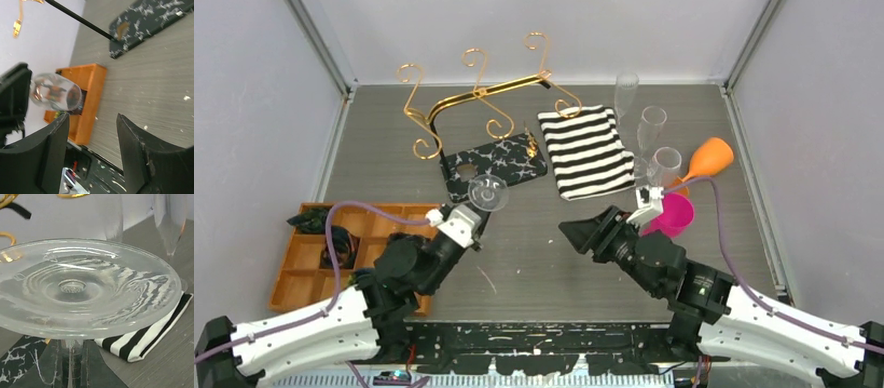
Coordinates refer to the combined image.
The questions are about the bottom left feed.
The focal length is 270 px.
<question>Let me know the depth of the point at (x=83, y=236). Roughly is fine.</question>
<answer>32 inches.</answer>
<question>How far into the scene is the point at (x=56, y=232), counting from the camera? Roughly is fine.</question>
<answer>30 inches.</answer>
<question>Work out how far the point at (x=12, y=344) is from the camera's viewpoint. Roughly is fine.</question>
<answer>21 inches.</answer>
